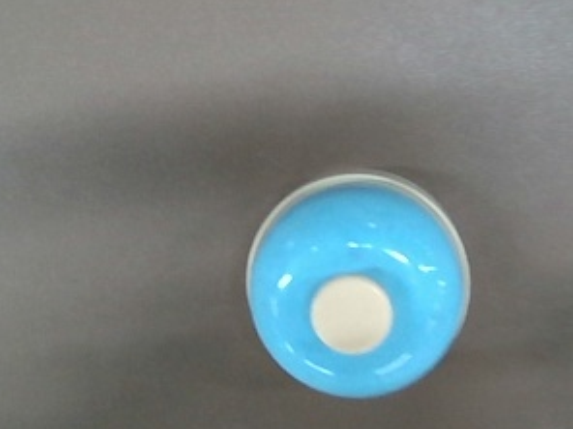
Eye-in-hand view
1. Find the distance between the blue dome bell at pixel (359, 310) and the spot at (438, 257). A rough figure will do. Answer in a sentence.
In the real scene, the blue dome bell at pixel (359, 310) and the spot at (438, 257) are separated by 25 mm, point to point.
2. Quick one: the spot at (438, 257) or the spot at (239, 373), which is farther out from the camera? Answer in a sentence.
Ranking the spot at (239, 373) and the spot at (438, 257) by depth, the farther comes out as the spot at (239, 373).
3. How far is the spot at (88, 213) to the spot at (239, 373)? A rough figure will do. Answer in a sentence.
The straight-line distance between the spot at (88, 213) and the spot at (239, 373) is 66 mm.
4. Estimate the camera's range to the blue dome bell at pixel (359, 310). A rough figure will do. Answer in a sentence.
The blue dome bell at pixel (359, 310) lies at roughly 185 mm from the camera.
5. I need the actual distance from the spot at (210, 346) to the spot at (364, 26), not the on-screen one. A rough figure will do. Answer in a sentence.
From the spot at (210, 346) to the spot at (364, 26) it is 107 mm.
